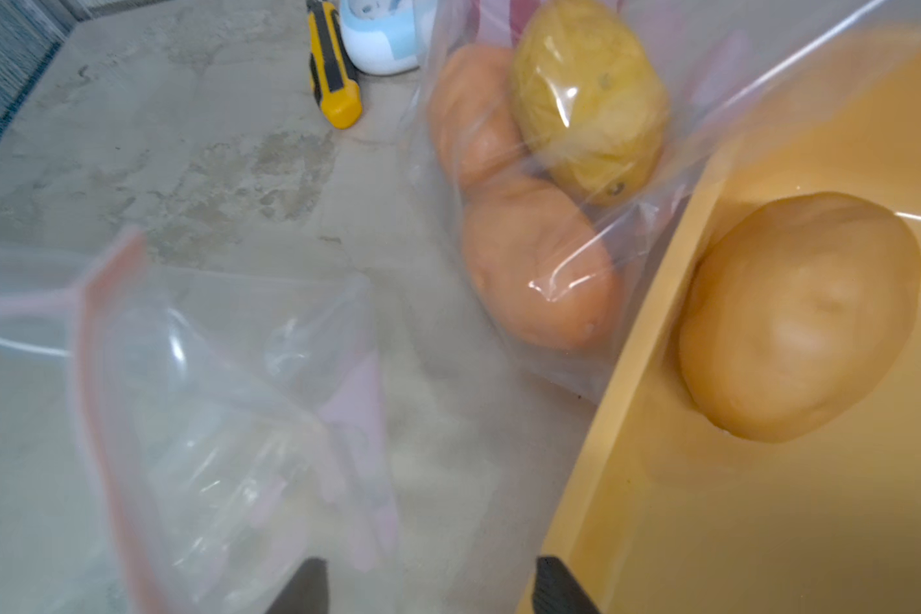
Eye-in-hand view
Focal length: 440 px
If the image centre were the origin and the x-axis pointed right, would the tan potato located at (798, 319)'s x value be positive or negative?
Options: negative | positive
positive

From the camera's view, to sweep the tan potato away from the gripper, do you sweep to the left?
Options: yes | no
no

